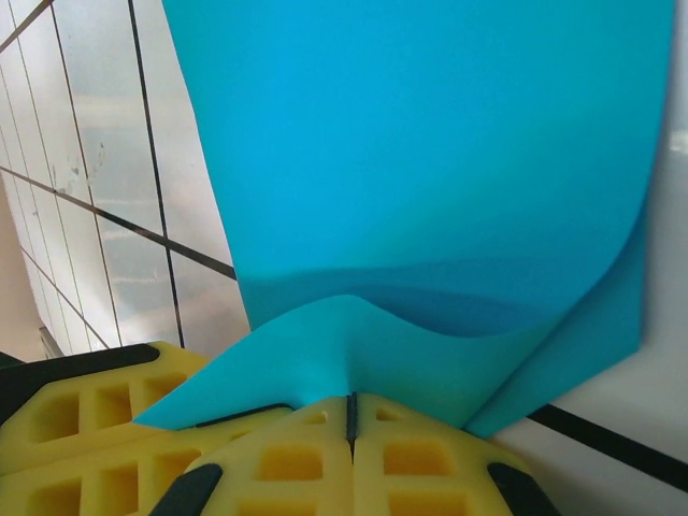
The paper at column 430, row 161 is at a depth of 7 centimeters.
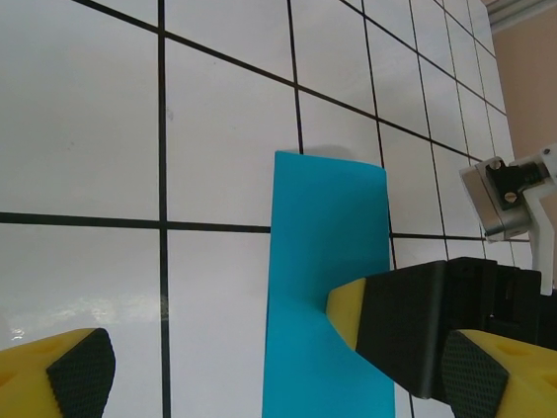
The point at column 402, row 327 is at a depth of 18 centimeters.
